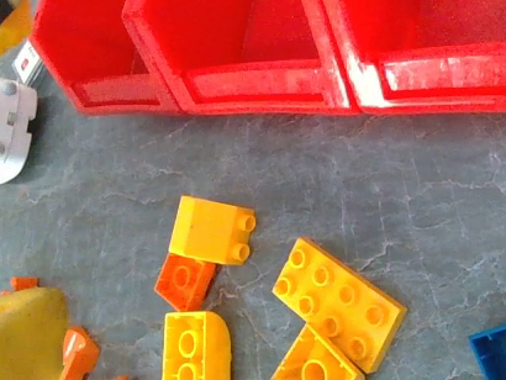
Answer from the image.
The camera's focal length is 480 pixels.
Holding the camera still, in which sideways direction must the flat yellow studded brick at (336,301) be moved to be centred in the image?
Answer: left
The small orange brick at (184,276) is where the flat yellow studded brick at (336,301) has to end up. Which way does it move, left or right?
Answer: left
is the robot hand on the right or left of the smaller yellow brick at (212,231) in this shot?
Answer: right
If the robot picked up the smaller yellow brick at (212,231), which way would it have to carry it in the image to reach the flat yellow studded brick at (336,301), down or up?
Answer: down
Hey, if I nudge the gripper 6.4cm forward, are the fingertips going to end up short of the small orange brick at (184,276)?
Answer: yes
